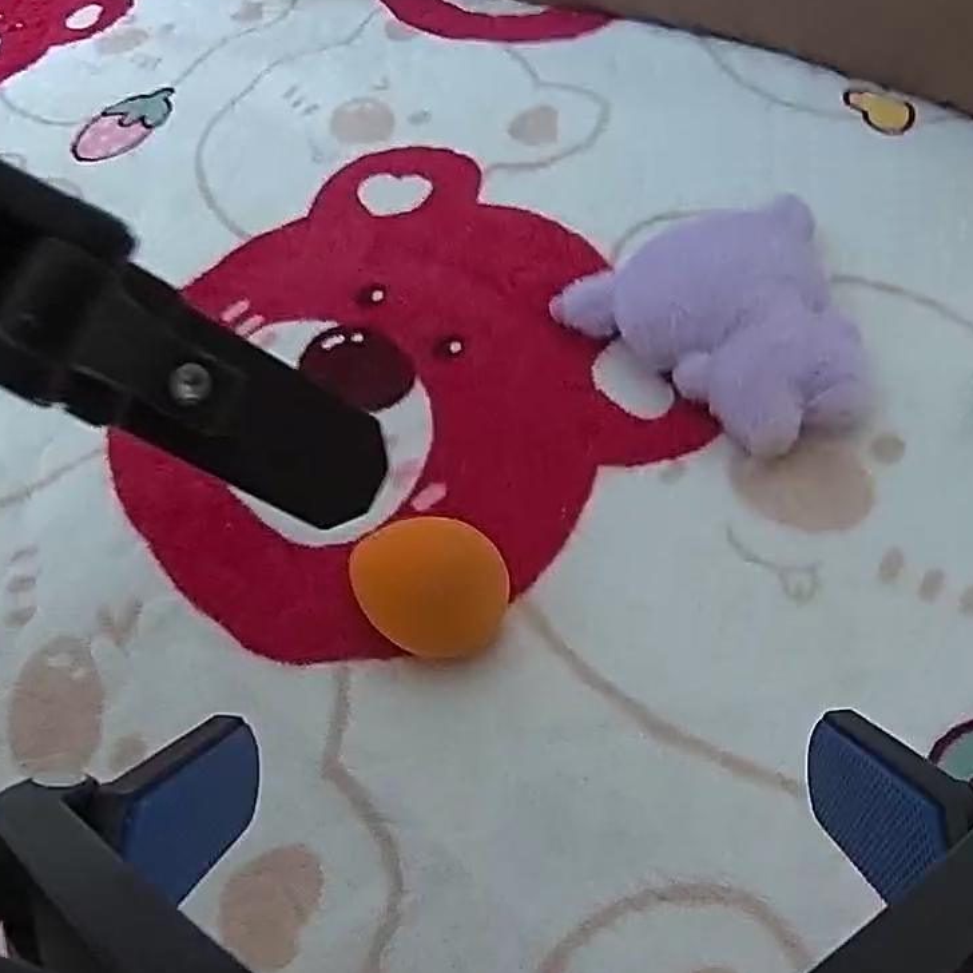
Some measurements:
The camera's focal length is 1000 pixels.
- In the camera's image, would moving the orange egg-shaped fruit seen at (432, 583) straight to the left head it toward the lilac plush toy seen at (722, 305)?
- no
- Shove the orange egg-shaped fruit seen at (432, 583) toward the lilac plush toy seen at (722, 305): does it go left or right in this picture?
- right
